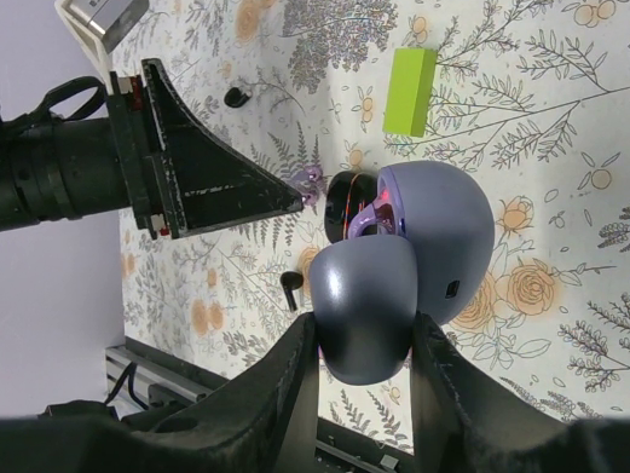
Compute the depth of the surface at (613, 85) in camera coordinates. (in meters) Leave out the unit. 0.224
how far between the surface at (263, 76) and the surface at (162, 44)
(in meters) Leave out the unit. 0.233
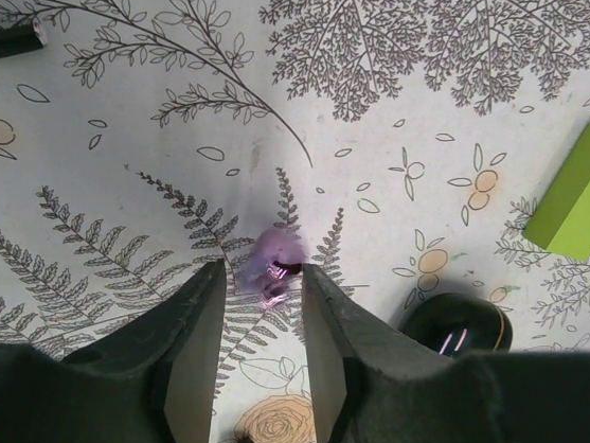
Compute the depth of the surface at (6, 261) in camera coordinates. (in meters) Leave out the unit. 0.134
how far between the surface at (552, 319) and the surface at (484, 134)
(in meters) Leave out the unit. 0.111
